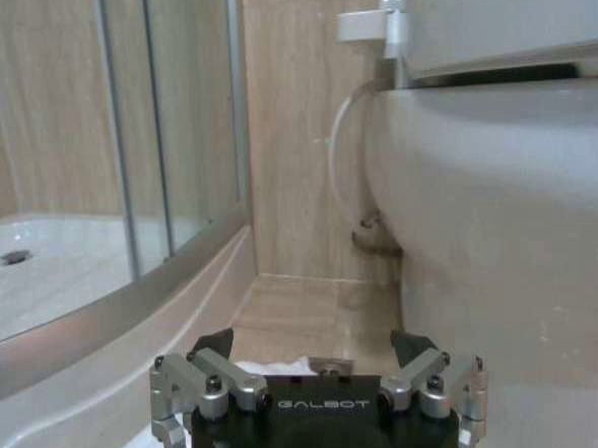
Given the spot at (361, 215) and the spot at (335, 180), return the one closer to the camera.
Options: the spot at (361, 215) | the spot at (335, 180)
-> the spot at (335, 180)
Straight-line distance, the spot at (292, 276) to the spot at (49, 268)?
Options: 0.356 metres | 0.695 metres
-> 0.695 metres
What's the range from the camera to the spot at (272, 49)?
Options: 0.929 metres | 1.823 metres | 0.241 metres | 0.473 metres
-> 0.929 metres
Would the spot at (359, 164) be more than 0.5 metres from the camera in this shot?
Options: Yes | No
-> Yes
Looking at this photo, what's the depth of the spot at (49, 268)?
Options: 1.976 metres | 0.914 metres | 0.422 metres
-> 0.914 metres
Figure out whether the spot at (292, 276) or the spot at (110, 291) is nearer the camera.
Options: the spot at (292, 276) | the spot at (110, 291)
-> the spot at (110, 291)
